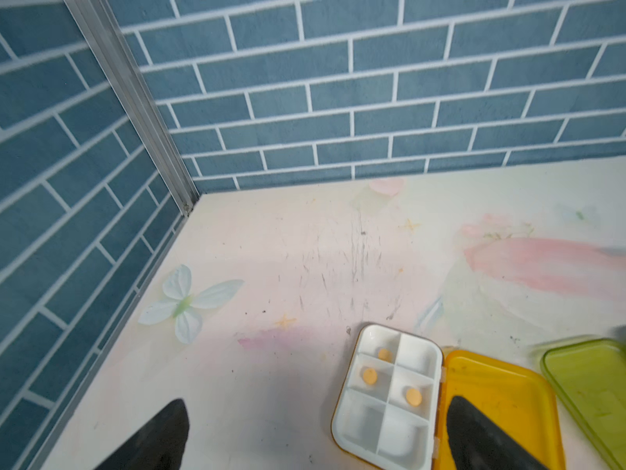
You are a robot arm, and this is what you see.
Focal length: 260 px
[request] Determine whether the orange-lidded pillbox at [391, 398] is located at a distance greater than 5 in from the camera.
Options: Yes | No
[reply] Yes
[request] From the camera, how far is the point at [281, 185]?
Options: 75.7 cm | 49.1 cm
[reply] 49.1 cm
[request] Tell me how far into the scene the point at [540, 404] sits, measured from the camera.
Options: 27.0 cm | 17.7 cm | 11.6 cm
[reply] 17.7 cm
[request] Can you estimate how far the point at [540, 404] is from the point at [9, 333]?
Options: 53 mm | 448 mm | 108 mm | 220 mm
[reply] 448 mm
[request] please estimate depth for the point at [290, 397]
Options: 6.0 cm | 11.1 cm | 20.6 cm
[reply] 20.6 cm
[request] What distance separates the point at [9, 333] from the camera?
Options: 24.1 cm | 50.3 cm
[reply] 24.1 cm
